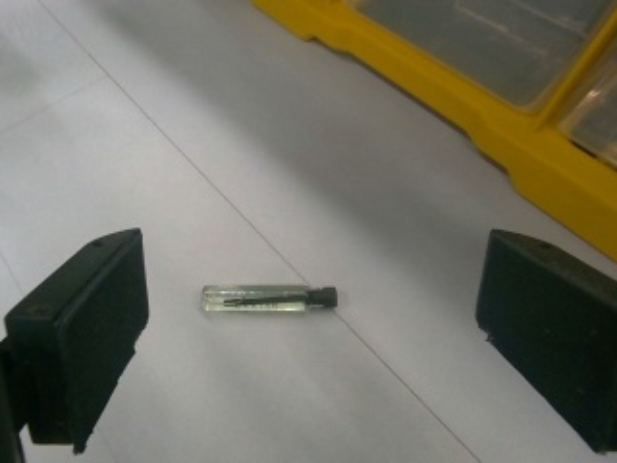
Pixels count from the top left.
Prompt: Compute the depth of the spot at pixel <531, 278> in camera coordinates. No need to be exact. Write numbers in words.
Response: eighty-five millimetres

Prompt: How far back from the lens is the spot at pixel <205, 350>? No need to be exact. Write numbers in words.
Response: one hundred fifty-seven millimetres

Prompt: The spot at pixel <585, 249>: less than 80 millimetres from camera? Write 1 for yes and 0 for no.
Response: 0

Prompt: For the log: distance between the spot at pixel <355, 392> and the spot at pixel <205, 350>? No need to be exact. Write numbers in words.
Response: fifty-eight millimetres

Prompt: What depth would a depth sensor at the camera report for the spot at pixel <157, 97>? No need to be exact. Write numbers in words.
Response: two hundred twenty millimetres

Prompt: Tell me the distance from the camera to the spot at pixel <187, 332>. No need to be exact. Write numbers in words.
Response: one hundred fifty-nine millimetres

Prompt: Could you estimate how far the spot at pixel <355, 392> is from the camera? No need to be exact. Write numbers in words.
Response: one hundred fifty-two millimetres

